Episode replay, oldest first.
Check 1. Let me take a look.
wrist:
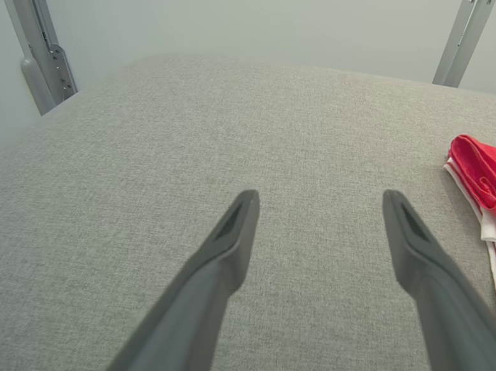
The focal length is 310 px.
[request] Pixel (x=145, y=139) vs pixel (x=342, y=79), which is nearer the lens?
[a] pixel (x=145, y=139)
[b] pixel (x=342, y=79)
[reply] a
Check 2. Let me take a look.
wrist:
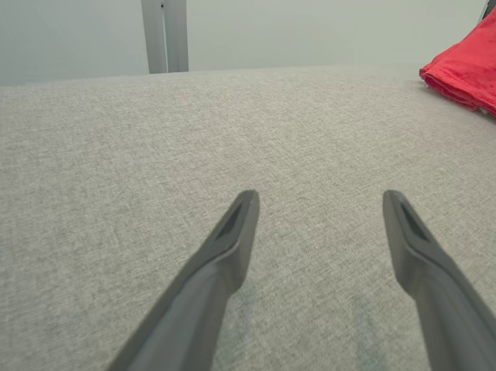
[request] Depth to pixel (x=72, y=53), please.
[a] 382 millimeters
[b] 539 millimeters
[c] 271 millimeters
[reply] b
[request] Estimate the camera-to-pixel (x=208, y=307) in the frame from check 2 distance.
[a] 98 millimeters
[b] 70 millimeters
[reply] b
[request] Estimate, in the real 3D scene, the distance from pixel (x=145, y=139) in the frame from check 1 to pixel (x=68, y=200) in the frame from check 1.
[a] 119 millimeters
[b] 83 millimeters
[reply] b
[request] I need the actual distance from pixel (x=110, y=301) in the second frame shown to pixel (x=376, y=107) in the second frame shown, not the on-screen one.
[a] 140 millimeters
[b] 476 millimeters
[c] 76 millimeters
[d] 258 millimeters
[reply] d
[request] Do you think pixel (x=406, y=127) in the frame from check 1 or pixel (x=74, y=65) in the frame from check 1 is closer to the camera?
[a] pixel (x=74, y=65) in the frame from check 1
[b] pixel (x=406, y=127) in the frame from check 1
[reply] b
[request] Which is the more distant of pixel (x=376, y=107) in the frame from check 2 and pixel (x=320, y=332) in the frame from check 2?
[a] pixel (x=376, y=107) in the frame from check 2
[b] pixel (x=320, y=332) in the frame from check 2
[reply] a
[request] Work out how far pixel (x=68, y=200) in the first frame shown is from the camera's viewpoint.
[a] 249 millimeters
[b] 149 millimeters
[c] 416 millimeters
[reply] a
